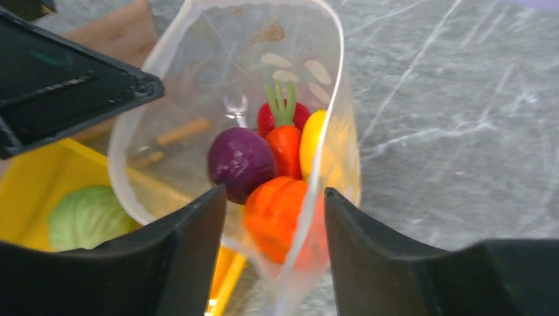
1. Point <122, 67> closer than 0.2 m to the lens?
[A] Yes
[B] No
A
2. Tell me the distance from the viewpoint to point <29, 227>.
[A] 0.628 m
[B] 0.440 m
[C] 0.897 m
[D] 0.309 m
B
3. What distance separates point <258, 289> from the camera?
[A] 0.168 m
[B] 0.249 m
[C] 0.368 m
C
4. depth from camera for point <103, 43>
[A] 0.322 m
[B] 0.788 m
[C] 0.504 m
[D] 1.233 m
C
